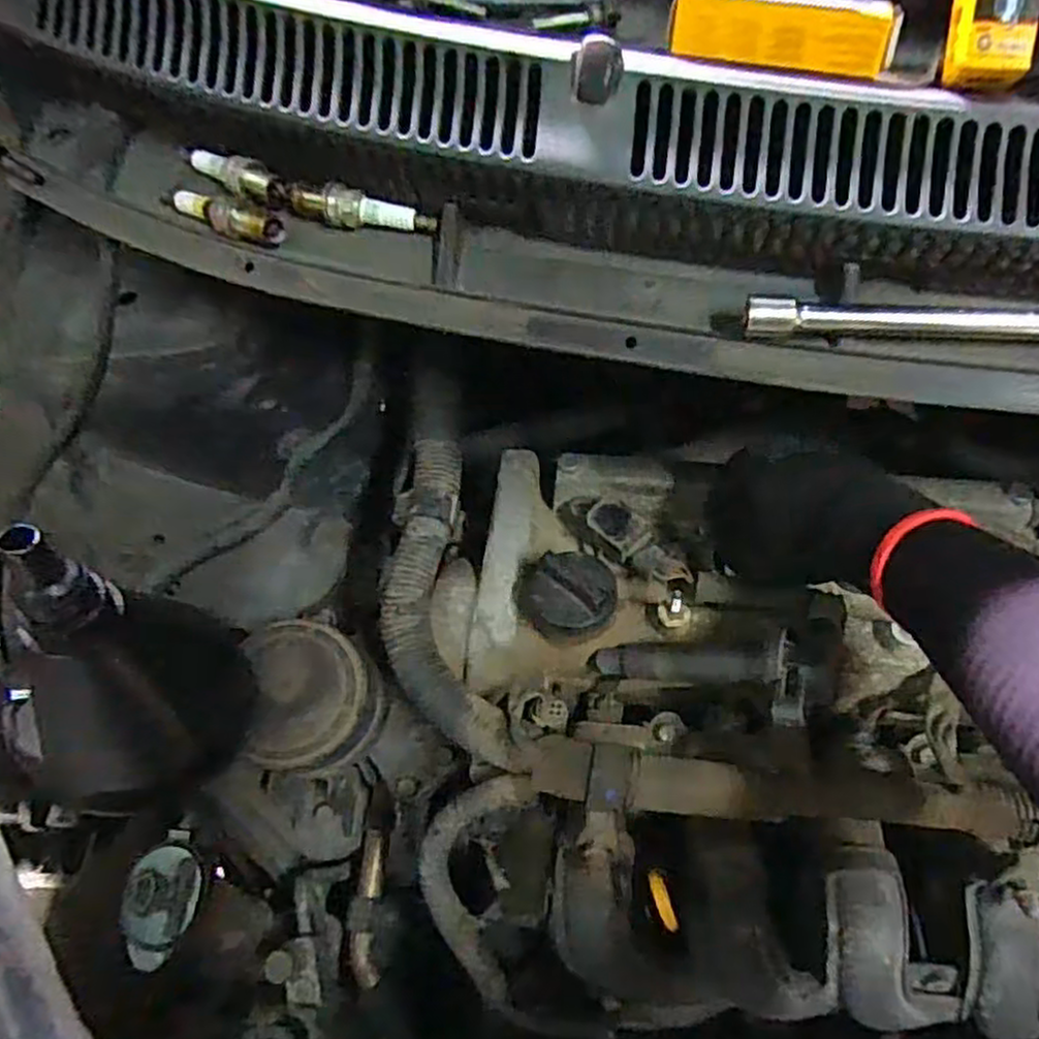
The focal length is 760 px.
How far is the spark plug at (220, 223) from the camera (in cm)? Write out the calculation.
Opposite edges: (168, 199), (285, 239)
True span: about 5.9 cm
Span in pixels = sqrt((285 - 168)^2 + (239 - 199)^2) = 124 px
Depth = focal length * true span / span in pixels = 760 * 5.9 / 124 = 36.2 cm
